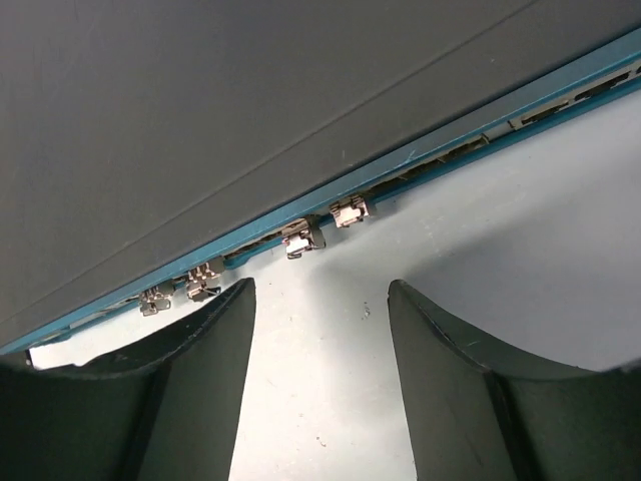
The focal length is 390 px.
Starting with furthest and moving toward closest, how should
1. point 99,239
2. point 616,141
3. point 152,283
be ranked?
point 99,239
point 152,283
point 616,141

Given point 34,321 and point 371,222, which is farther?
point 34,321

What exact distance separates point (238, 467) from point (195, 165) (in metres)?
0.152

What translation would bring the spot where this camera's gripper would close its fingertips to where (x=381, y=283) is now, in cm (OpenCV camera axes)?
(2.4, -0.1, 0.9)

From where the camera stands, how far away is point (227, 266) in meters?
0.191

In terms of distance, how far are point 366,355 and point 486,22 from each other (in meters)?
0.123

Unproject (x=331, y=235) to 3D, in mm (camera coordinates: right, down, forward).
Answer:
(3, -3, 170)

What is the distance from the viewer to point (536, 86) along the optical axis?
87 millimetres

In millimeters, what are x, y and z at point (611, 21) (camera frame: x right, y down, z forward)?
(58, -45, 79)

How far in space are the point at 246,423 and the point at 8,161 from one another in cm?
23.1

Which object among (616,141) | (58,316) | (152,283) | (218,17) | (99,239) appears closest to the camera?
(616,141)

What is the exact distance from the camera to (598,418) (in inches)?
1.60

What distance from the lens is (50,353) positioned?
12.78 inches

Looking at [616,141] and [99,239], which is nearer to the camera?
[616,141]

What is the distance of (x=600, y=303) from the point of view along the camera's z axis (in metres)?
0.118

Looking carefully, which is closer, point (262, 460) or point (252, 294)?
point (252, 294)

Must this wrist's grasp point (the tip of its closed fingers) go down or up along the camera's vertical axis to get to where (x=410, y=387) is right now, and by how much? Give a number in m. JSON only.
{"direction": "down", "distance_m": 0.026}

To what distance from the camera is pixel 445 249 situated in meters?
0.143

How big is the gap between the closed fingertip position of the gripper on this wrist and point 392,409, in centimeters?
5.6

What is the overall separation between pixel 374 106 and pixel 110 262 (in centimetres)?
14.5

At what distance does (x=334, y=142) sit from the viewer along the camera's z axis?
11.1 centimetres

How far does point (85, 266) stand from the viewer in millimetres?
196

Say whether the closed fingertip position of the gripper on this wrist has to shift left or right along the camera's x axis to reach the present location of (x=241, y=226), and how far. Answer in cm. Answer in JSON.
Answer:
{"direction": "left", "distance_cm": 2.7}

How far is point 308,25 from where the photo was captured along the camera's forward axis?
11.5 centimetres

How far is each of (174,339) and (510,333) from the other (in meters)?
0.106

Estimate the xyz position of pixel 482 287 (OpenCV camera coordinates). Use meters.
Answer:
(0.055, 0.015, 0.136)

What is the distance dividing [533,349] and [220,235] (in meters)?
0.112
